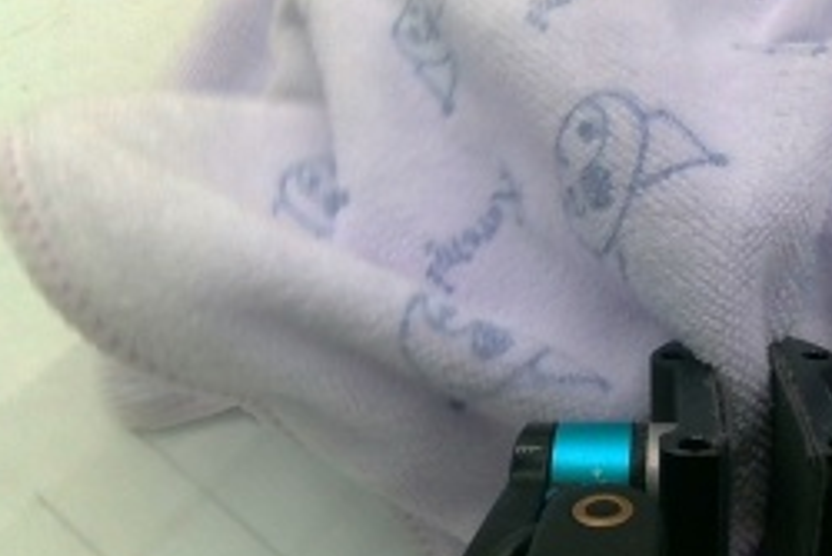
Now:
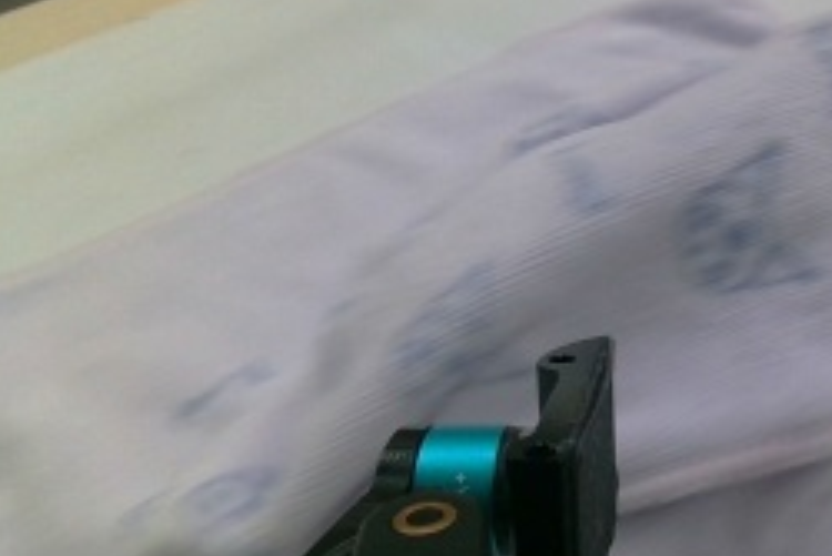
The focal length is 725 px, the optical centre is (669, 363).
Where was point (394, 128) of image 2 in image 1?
out of view
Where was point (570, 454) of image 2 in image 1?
on the gripper
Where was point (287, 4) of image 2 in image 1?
out of view
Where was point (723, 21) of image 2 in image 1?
out of view
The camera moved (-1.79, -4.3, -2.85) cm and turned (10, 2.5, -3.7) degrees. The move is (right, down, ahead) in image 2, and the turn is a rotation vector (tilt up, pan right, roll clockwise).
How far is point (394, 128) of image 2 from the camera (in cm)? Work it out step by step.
Same point in image 1: out of view, so can't triangulate
Depth by eye ≈ 28.0 cm
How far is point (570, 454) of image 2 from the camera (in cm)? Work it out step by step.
Same point in image 1: it moves with the camera, so can't triangulate
Depth by eye ≈ 7.7 cm
